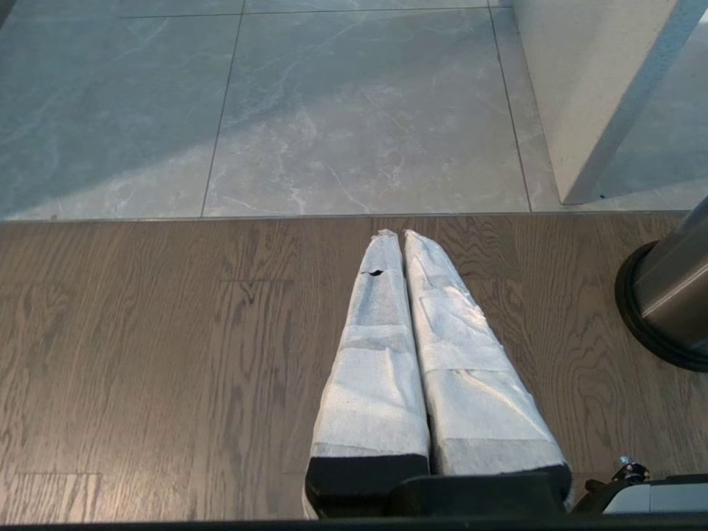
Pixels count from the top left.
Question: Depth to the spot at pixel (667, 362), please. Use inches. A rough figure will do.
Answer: I'd estimate 29 inches.

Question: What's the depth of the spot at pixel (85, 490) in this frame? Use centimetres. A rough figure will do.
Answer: About 67 centimetres from the camera.

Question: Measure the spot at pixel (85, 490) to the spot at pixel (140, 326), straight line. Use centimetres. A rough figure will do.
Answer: I get 25 centimetres.

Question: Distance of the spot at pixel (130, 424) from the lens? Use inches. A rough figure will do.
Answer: 28 inches from the camera.

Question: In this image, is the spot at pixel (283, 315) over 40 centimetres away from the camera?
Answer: Yes.

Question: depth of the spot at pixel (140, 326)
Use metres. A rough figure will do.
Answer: Maybe 0.79 metres.

